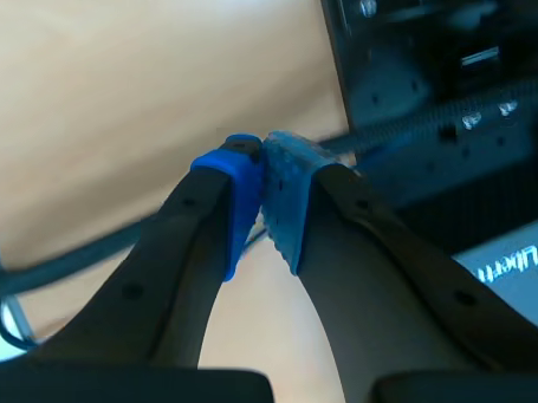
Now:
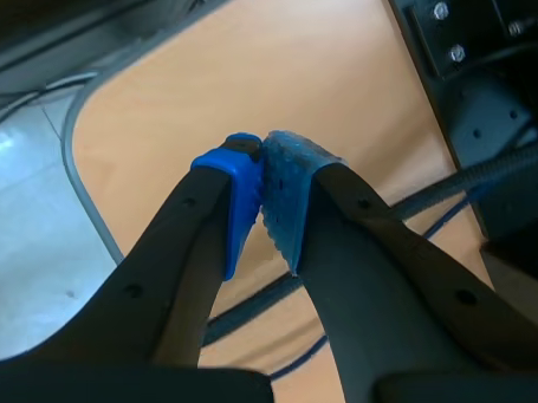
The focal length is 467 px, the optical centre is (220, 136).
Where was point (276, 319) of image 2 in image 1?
hidden
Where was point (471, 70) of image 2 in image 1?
[379, 28]
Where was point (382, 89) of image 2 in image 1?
[286, 33]
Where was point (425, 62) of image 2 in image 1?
[334, 11]
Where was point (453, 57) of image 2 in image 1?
[363, 9]
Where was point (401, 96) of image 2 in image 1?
[305, 45]
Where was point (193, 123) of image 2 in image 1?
[67, 32]
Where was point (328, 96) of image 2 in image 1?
[226, 30]
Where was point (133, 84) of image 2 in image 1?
out of view
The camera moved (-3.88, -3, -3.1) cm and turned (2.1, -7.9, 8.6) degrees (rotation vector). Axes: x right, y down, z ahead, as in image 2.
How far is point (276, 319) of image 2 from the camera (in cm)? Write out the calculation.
In image 1: hidden, so can't triangulate
Depth by eye ≈ 32.9 cm
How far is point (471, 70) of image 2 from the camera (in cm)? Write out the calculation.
In image 1: (379, 28)
Lens distortion: small
Corrected for the turn = (379, 28) rotated by (-2.1, 7.9, -8.6) degrees = (435, 12)
Disparity in y = 12 - 70 = -58 px
Pixels from centre = 12 - 136 = -124 px
Depth = (focal length × move down - pixels from centre × move ahead) / disparity = (467 × (-3) - (-124) × (-3.1)) / (-58) = (-1401 - 384.4) / (-58) = -1785.4 / (-58) = 30.8 cm
